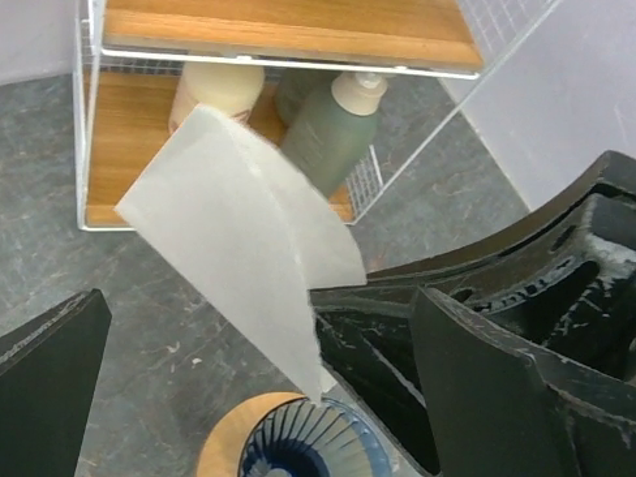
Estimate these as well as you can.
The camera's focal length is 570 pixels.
1. left or right of the gripper, the green bottle near <334, 128>?
Right.
2. is the paper near <222, 206> on the gripper's right side
No.
3. fingertips to the green bottle near <334, 128>, forward component along the approach axis only?
33.4 centimetres.
